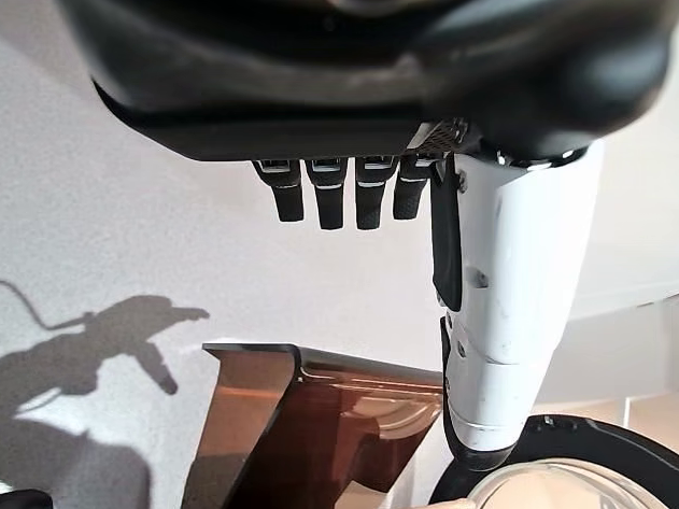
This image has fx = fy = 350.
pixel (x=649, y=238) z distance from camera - 49.3 inches
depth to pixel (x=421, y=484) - 32.4 inches
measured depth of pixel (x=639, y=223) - 49.6 inches
